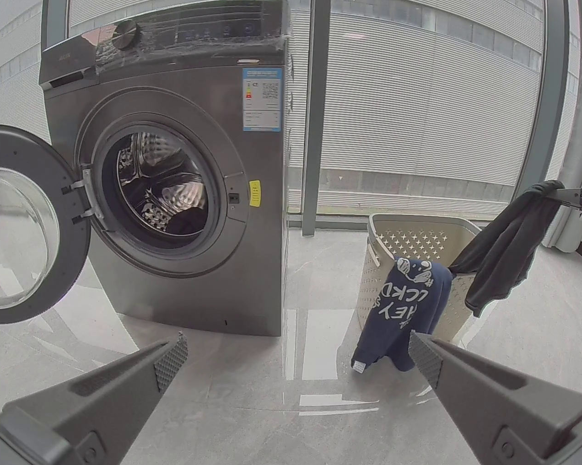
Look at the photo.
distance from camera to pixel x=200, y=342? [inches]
The camera sees pixel x=200, y=342 at a depth of 26.7 in.
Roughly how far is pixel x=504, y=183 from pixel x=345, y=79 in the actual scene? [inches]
From pixel x=504, y=183 to pixel x=345, y=79 it is 50.0 in.
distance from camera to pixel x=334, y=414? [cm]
Seen from the camera, pixel x=334, y=414 lies at a depth of 50.8 cm.
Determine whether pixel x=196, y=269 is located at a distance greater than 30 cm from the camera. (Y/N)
Y
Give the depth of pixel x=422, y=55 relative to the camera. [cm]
The estimated depth of pixel x=422, y=55 from the camera is 90.3 cm.
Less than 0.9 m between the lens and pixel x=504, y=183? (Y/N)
N
